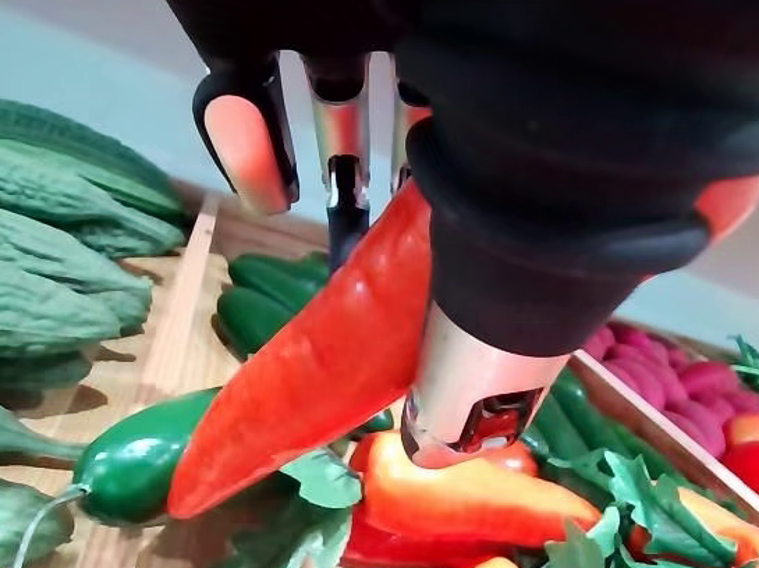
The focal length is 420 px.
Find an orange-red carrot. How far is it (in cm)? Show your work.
Position in the image: (307, 362)
Edges: (275, 334), (369, 418)
Size in the image = √((369 − 275)² + (418 − 334)²) = 126 px
Physical size ≈ 3.6 cm
Distance from the camera = focal length × physical size ÷ size in the image = 420 × 3.6 ÷ 126 = 12.0 cm
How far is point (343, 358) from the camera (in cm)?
10.7
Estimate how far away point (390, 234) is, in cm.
9.3
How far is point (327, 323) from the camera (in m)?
0.108
